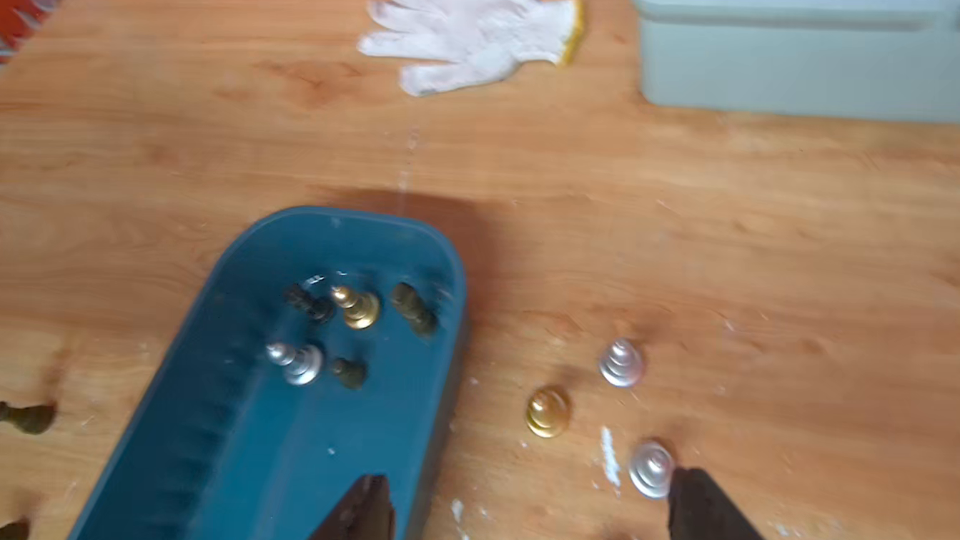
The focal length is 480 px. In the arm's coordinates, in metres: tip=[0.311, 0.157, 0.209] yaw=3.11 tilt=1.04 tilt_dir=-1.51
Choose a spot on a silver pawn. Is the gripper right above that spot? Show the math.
Silver pawn: pixel (651, 468)
Spot straight below the gripper: (584, 531)
Error right in the image ≈ 0.038 m
Error up in the image ≈ 0.028 m
Image right, in the arm's axes = (cos(yaw), sin(yaw)) = (cos(3.11), sin(3.11)) = (-1.000, 0.032)
Image up, in the arm's axes = (-sin(yaw), cos(yaw)) = (-0.032, -1.000)
Move = error right × image right + error up × image up = 0.038 × (-1.000, 0.032) + 0.028 × (-0.032, -1.000) = (-0.039, -0.027) m
Target = tip + move = (0.311, 0.157) + (-0.039, -0.027) = (0.272, 0.130) m
Length of the move = √((-0.039)² + (-0.027)²) = 0.047 m
Lined up (within 0.02 m)? 0.047 ≥ 0.02, so no
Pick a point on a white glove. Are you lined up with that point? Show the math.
White glove: pixel (474, 34)
Spot straight below the gripper: (584, 531)
Error right in the image ≈ -0.083 m
Error up in the image ≈ 0.373 m
Image right, in the arm's axes = (cos(yaw), sin(yaw)) = (cos(3.11), sin(3.11)) = (-1.000, 0.032)
Image up, in the arm's axes = (-sin(yaw), cos(yaw)) = (-0.032, -1.000)
Move = error right × image right + error up × image up = -0.083 × (-1.000, 0.032) + 0.373 × (-0.032, -1.000) = (0.071, -0.376) m
Target = tip + move = (0.311, 0.157) + (0.071, -0.376) = (0.382, -0.219) m
Length of the move = √(0.071² + (-0.376)²) = 0.383 m
Lined up (within 0.02 m)? 0.383 ≥ 0.02, so no
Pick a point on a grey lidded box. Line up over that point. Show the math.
Grey lidded box: pixel (936, 51)
Spot straight below the gripper: (584, 531)
Error right in the image ≈ 0.223 m
Error up in the image ≈ 0.226 m
Image right, in the arm's axes = (cos(yaw), sin(yaw)) = (cos(3.11), sin(3.11)) = (-1.000, 0.032)
Image up, in the arm's axes = (-sin(yaw), cos(yaw)) = (-0.032, -1.000)
Move = error right × image right + error up × image up = 0.223 × (-1.000, 0.032) + 0.226 × (-0.032, -1.000) = (-0.230, -0.219) m
Target = tip + move = (0.311, 0.157) + (-0.230, -0.219) = (0.081, -0.062) m
Length of the move = √((-0.230)² + (-0.219)²) = 0.318 m
Lined up before moving (within 0.02 m)? 0.318 ≥ 0.02, so no
